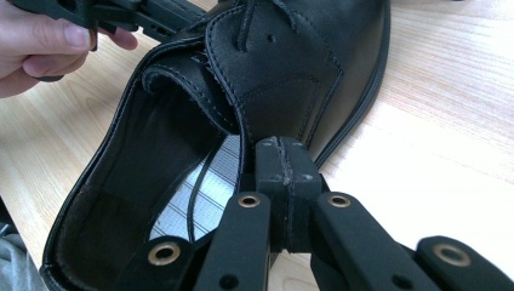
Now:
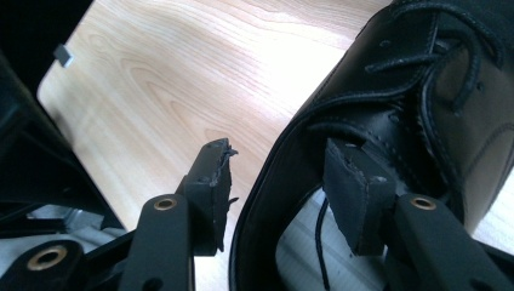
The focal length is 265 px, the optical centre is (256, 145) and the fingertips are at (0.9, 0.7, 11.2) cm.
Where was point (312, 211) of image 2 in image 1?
[186, 193]
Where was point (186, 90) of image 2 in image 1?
[102, 87]
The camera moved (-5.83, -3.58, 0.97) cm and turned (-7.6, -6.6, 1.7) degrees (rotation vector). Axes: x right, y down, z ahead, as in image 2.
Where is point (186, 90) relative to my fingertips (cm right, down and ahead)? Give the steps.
Match in image 1: (102, 87)
Lens distortion: small
With the camera's turn undone = (102, 87) rotated by (7.6, 6.6, -1.7) degrees = (134, 58)
Parallax in x = 134 − 186 = -52 px
Pixels from centre = 134 − 256 = -122 px
Depth = (focal length × move right − pixels from centre × move ahead) / parallax = (265 × (-5.83) − (-122) × 0.97) / (-52) = (-1544.95 − (-118.34)) / (-52) = -1426.61 / (-52) = 27.4 cm
Right of the camera = (x − centre x) × depth / focal length = (186 − 256) × 27.4 / 265 = -7.2 cm
Down from the camera = (y − centre y) × depth / focal length = (90 − 145) × 27.4 / 265 = -5.7 cm
From the fingertips = (right, down, depth) − fingertips = (-7.2, -5.7, 27.4) − (0.9, 0.7, 11.2) = (-8.1, -6.4, 16.2) cm
Between the fingers? no
